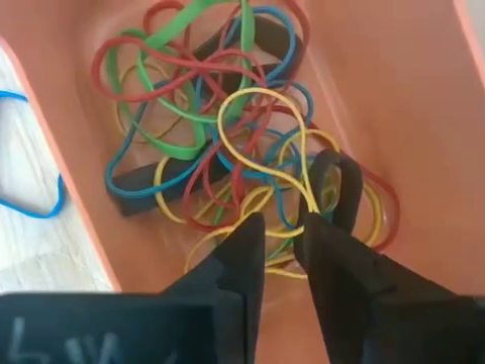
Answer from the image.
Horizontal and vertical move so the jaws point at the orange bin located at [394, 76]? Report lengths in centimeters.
The planar move that aligns the end effector with the orange bin is 5 centimetres right and 5 centimetres up.

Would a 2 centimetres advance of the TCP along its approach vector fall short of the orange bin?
Yes

